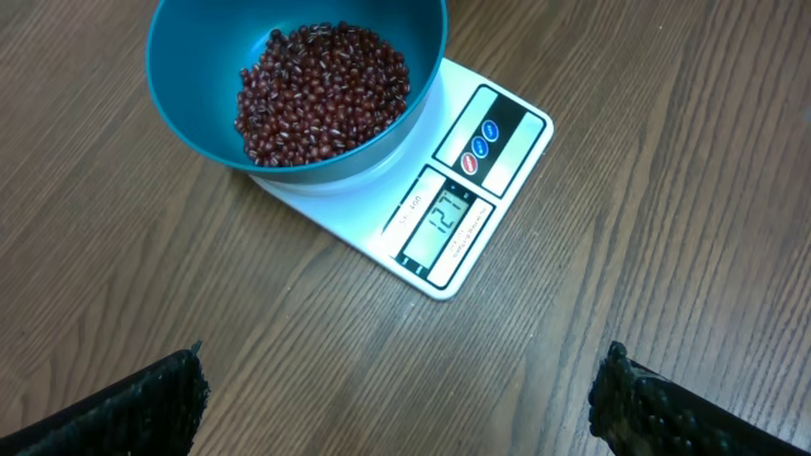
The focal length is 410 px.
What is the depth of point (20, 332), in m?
0.301
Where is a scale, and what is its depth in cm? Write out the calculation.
Pixel: (415, 210)
Endpoints: (349, 243), (459, 64)
Apparent size = sqrt((459 - 349)^2 + (243 - 64)^2) = 210 px
Real size: about 15.2 cm
Distance = focal length * real size / apparent size = 410 * 15.2 / 210 = 29.7 cm
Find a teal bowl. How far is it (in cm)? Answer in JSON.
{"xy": [209, 33], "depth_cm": 26.2}
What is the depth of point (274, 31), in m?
0.283
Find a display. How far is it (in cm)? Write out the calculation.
Pixel: (446, 213)
Endpoints: (415, 261), (455, 197)
Apparent size = sqrt((455 - 415)^2 + (261 - 197)^2) = 75 px
Real size: about 5.1 cm
Distance = focal length * real size / apparent size = 410 * 5.1 / 75 = 27.9 cm
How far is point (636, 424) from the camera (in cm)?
8.3
